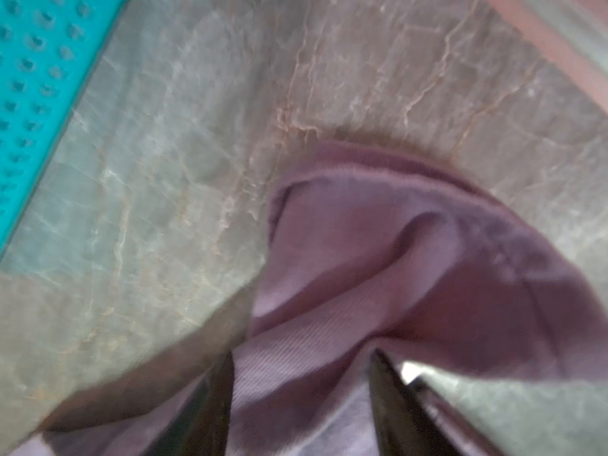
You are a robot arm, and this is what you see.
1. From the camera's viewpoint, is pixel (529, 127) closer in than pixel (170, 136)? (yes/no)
Yes
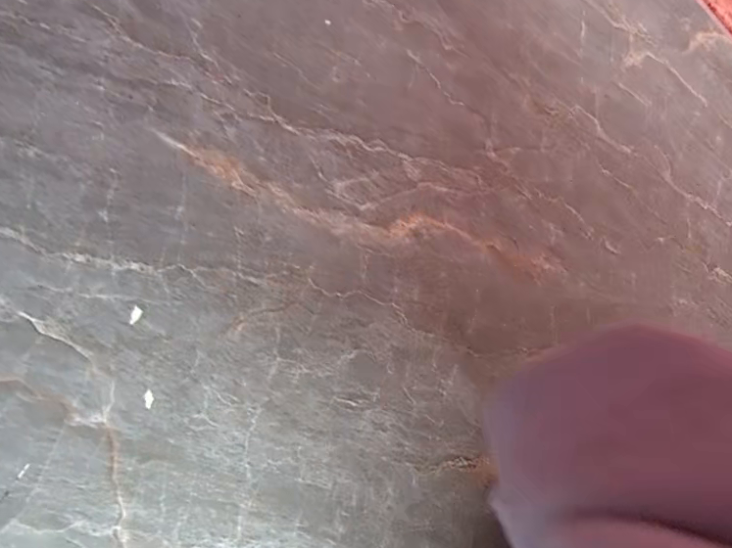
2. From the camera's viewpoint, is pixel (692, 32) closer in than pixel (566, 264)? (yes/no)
No
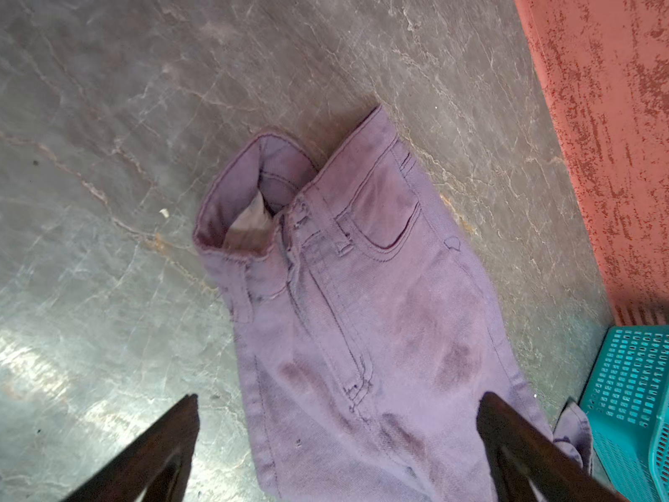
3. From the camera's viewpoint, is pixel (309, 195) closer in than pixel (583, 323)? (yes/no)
Yes
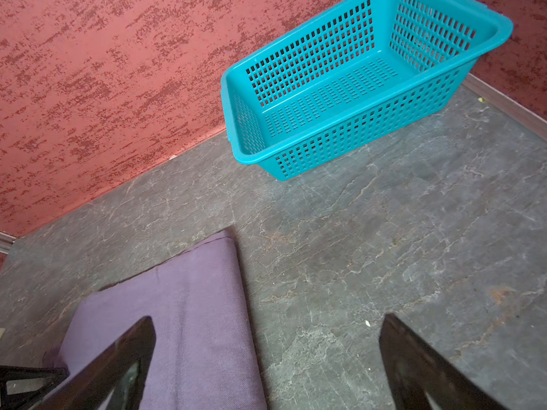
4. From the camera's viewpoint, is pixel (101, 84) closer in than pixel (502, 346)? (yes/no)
No
